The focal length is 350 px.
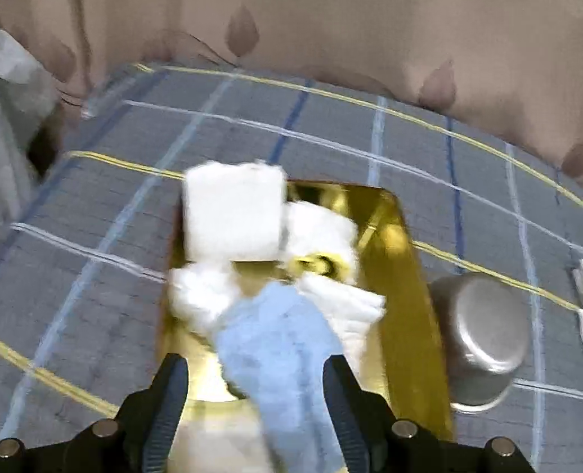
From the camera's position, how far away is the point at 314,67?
0.461 meters

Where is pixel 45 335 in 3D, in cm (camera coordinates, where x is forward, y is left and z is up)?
(20.7, 18.7, -7.3)

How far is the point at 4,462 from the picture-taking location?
4.5 cm

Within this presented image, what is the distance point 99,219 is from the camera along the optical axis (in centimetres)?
28.1

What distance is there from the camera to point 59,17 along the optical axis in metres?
0.326

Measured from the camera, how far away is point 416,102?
46.0 cm

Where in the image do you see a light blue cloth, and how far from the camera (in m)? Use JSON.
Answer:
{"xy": [287, 376], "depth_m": 0.171}

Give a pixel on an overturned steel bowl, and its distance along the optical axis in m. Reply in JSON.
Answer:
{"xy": [481, 336], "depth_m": 0.223}

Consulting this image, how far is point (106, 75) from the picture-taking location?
0.429m

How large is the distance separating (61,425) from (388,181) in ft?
1.234

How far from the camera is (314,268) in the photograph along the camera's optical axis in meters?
0.238

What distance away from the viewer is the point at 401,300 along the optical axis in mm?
255

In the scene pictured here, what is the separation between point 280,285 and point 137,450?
136mm

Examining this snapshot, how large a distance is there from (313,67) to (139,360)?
1.438ft

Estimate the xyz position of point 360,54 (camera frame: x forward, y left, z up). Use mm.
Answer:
(429, -102, 255)

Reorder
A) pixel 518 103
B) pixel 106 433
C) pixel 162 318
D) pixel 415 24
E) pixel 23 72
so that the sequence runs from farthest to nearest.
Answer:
pixel 23 72, pixel 518 103, pixel 415 24, pixel 162 318, pixel 106 433

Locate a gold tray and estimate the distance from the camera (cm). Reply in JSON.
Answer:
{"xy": [420, 330], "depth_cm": 22.5}

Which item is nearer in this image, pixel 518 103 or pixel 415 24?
pixel 415 24

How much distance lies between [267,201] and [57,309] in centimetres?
18.6

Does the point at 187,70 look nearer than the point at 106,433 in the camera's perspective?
No
